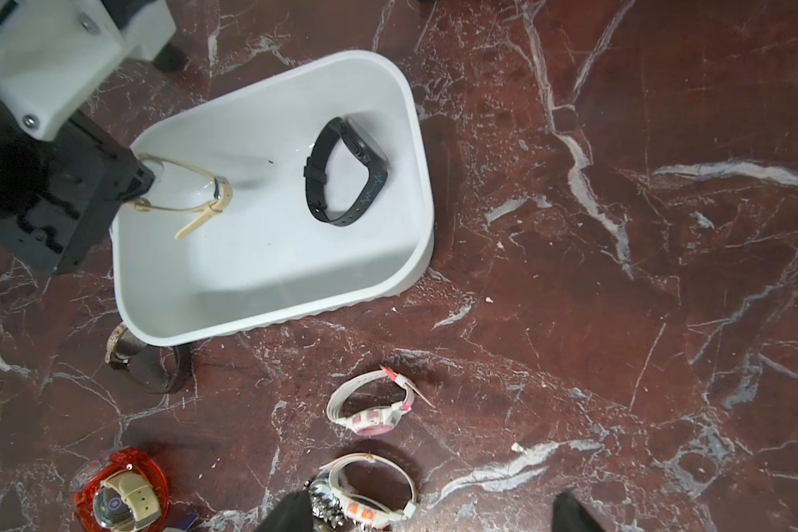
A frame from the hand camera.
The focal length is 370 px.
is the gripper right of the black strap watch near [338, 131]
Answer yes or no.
yes
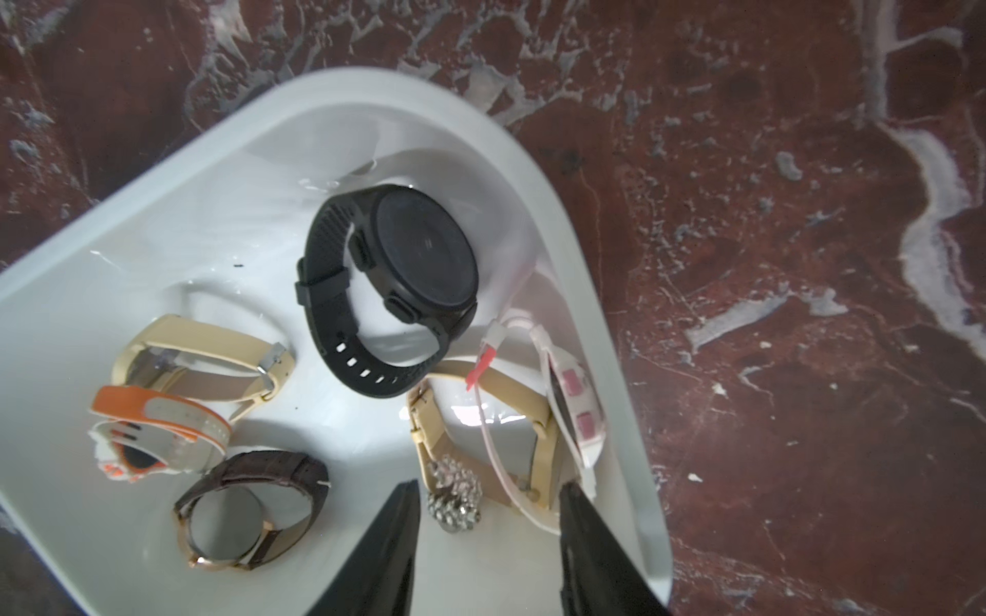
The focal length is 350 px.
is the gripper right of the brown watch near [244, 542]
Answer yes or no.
yes
